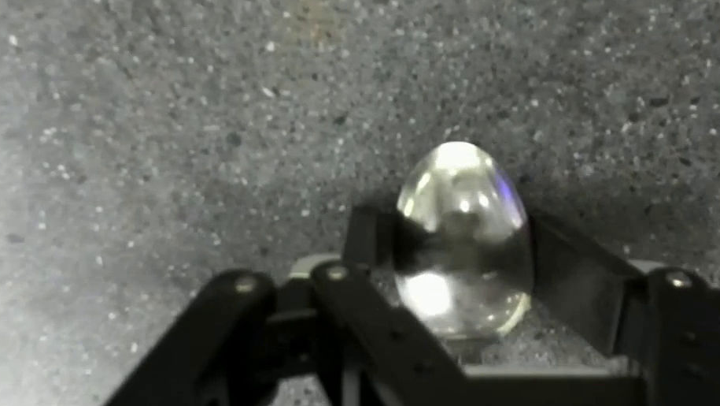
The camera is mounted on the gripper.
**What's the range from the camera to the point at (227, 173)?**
around 16.5 cm

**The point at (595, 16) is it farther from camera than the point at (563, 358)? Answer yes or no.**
no

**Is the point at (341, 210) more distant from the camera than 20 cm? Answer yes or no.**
no

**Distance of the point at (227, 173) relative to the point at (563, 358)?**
around 11.4 cm

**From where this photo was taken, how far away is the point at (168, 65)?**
around 15.6 cm

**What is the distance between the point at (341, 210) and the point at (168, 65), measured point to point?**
around 6.3 cm

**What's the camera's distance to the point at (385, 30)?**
around 14.9 cm

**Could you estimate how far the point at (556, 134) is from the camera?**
around 15.5 cm

